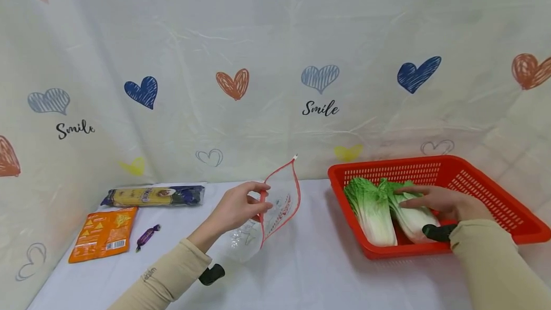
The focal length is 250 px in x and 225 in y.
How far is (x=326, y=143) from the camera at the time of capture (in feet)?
2.246

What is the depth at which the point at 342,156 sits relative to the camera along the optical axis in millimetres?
713

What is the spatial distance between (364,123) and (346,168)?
5.29 inches

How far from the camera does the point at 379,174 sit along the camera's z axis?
607 mm

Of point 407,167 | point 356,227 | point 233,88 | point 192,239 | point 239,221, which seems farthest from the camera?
point 407,167

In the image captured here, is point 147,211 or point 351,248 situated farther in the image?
point 147,211

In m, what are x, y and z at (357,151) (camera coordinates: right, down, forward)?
(0.224, -0.009, 0.699)

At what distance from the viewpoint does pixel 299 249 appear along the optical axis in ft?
1.871

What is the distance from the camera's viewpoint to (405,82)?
22.19 inches

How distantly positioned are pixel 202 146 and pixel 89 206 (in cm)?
37.1

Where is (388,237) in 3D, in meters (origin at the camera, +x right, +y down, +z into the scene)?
(0.224, 0.182, 0.509)

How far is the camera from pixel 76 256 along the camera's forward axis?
0.549 m

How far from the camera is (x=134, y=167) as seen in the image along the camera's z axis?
0.680 meters

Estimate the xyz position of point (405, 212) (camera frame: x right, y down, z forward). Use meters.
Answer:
(0.279, 0.139, 0.555)

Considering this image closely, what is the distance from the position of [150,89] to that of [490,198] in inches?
31.65

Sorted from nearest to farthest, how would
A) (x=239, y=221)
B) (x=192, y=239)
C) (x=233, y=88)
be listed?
1. (x=192, y=239)
2. (x=239, y=221)
3. (x=233, y=88)

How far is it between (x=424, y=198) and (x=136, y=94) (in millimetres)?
682

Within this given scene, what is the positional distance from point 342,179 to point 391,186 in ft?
0.421

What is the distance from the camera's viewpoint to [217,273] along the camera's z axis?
1.382 ft

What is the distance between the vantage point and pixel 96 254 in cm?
55.5

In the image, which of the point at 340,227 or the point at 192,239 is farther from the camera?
the point at 340,227

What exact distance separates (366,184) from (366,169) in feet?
0.140

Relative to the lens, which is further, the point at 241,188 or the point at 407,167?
the point at 407,167
